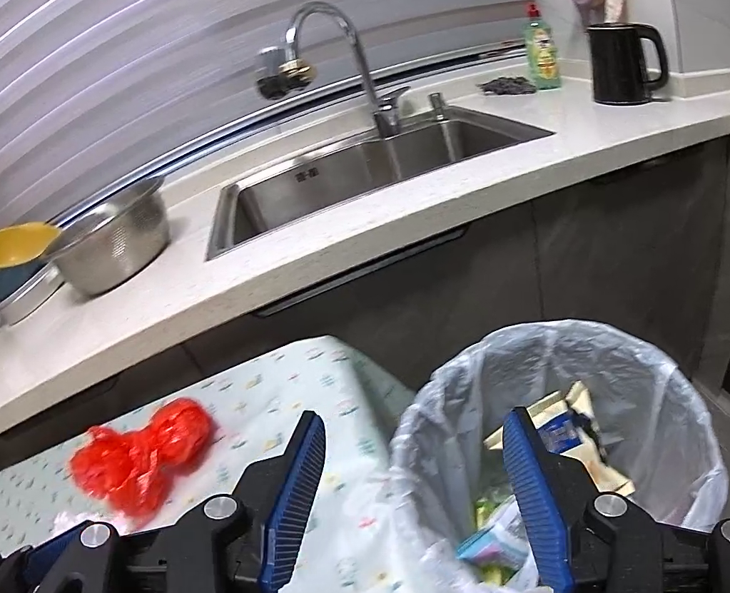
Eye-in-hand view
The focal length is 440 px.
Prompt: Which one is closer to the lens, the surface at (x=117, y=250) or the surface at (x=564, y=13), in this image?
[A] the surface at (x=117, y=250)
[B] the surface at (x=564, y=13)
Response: A

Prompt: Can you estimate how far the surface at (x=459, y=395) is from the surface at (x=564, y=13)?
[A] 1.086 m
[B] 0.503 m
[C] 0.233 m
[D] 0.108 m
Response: A

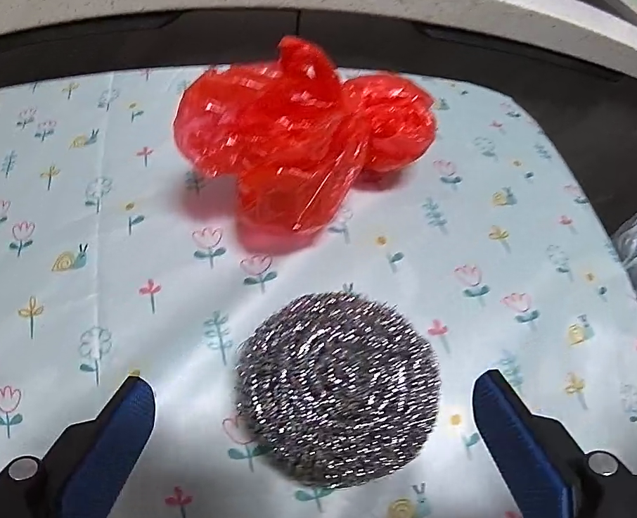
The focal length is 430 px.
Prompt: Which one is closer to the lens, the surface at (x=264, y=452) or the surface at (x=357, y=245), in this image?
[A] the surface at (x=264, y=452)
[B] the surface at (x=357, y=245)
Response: A

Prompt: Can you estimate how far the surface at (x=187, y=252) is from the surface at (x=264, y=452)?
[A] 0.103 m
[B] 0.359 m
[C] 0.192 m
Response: A

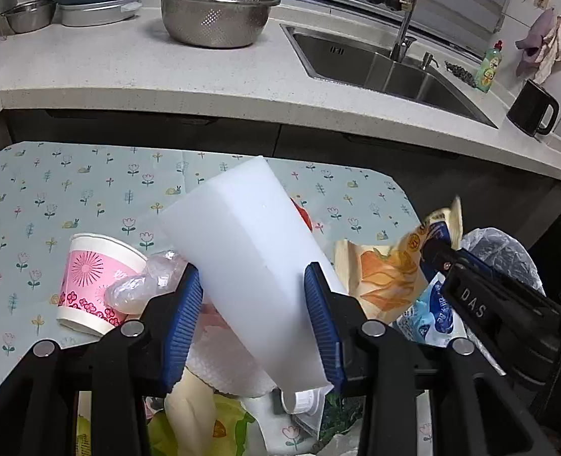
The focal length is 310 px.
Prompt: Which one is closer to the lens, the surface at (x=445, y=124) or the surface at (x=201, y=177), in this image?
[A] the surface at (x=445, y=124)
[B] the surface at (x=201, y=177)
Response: B

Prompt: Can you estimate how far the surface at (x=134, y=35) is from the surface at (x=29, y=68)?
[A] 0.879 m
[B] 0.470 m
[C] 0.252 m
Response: C

